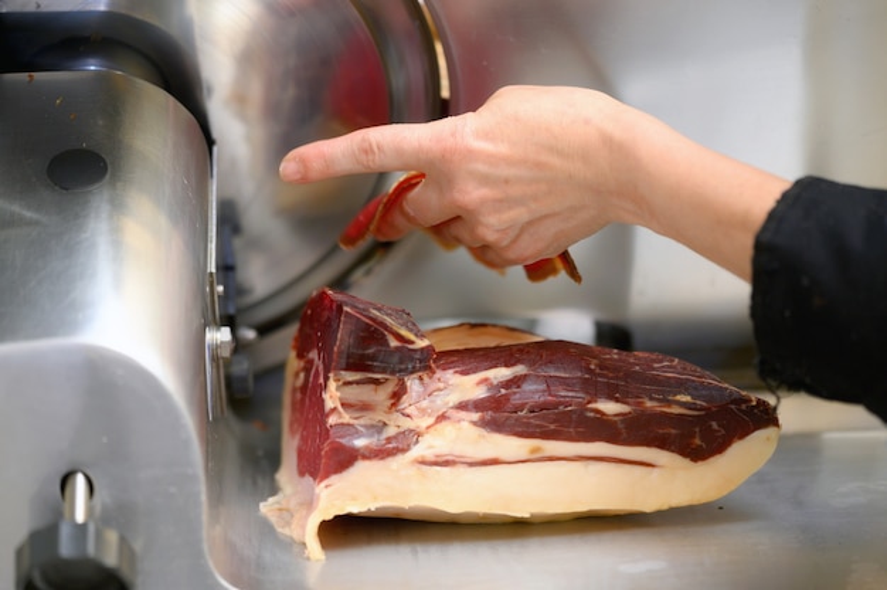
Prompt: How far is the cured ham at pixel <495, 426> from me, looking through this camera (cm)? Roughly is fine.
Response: It's roughly 75 centimetres from the lens.

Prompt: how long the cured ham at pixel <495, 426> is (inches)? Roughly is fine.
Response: 9 inches, roughly.

